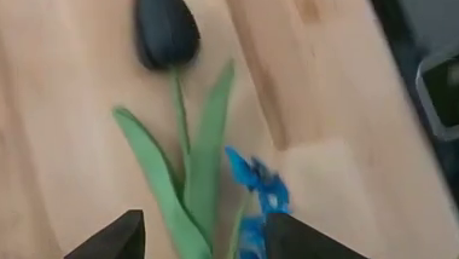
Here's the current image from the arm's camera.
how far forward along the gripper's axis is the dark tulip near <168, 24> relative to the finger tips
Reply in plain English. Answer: Estimated 11.1cm.
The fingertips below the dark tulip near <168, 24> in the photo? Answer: Yes.
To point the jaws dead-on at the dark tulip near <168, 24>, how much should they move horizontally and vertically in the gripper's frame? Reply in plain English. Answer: 1.3cm to the left and 5.4cm up in the tool frame.
